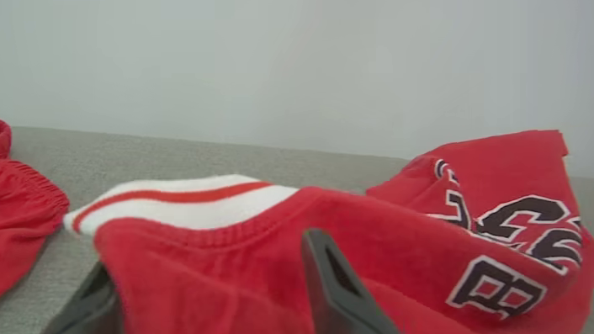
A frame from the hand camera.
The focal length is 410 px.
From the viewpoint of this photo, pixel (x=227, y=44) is 51.2 cm away.
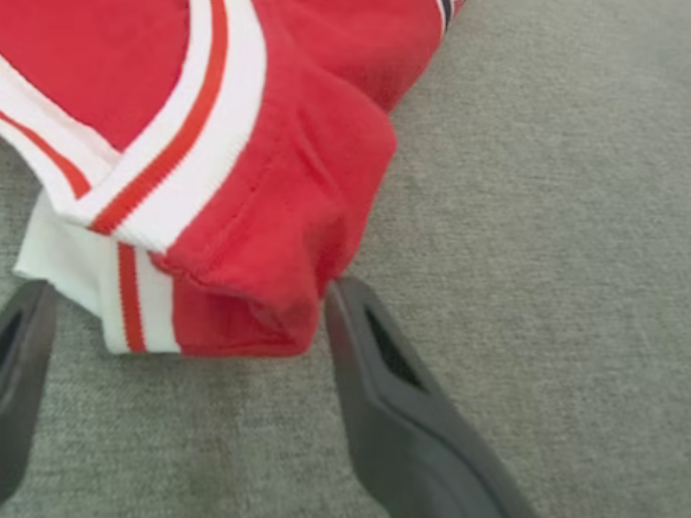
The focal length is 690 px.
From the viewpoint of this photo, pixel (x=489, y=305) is 17.4 cm away.
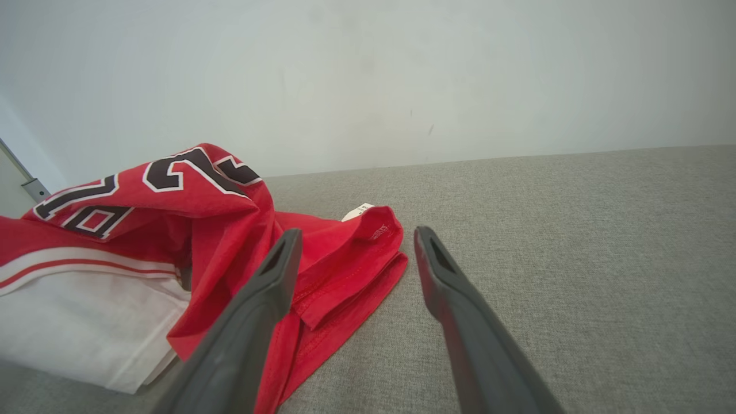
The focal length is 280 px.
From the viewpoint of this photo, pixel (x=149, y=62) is 55.3 cm away.
